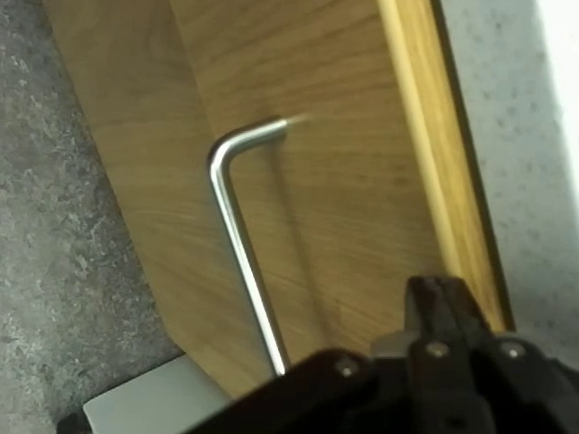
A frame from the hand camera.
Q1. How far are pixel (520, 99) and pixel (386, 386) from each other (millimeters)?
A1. 70

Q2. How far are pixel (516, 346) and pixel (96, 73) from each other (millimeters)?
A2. 654

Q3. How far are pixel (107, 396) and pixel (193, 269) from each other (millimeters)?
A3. 394

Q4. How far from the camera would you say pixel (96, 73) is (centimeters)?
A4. 70.5

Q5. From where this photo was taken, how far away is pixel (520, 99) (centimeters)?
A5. 14.4

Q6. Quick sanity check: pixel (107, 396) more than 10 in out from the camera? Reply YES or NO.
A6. YES

